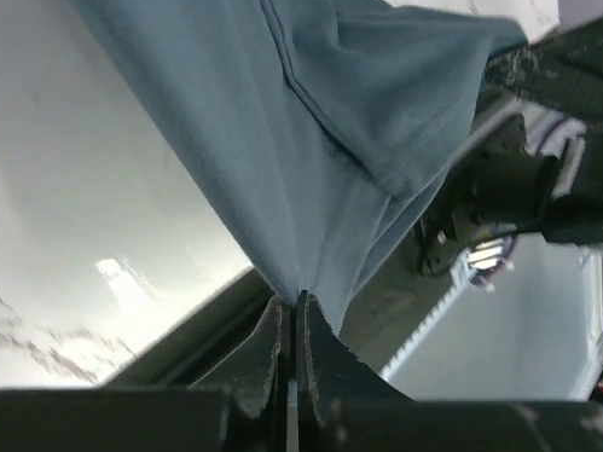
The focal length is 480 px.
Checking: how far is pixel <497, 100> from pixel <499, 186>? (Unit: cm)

11.4 cm

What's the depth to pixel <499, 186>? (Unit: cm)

39.5 cm

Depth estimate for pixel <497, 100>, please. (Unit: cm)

46.3 cm

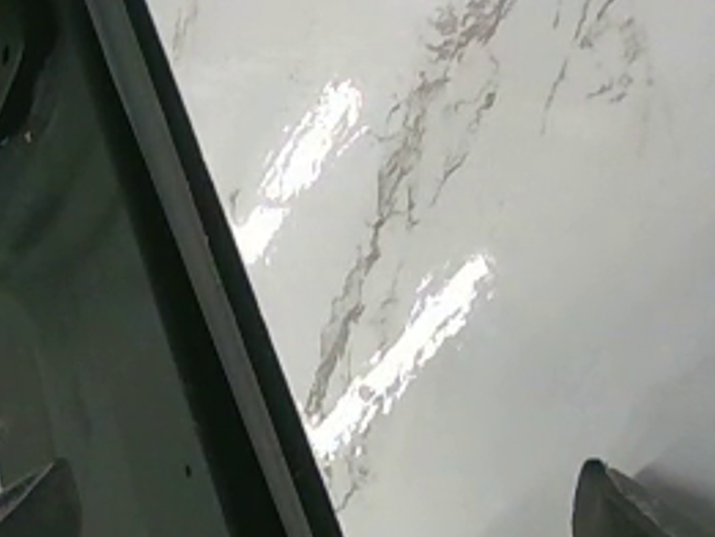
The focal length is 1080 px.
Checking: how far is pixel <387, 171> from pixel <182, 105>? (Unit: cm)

8.6 cm

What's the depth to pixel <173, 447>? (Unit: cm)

25.1 cm

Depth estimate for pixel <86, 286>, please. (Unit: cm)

29.5 cm

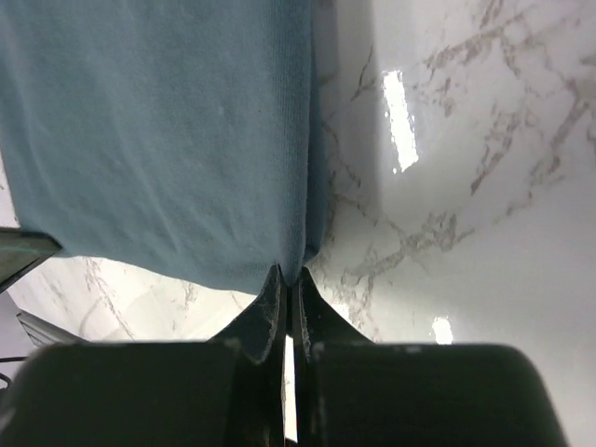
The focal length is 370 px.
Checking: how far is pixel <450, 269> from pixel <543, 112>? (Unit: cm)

5.6 cm

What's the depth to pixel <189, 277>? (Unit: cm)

20.8 cm

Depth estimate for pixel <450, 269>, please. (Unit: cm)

12.3 cm

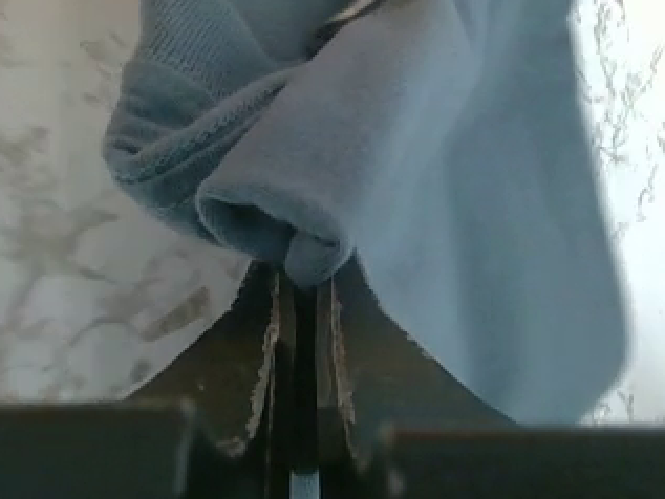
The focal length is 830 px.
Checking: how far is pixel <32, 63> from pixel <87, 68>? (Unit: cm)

1.6 cm

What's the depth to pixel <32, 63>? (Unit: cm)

24.1 cm

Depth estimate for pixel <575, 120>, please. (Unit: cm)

31.7 cm

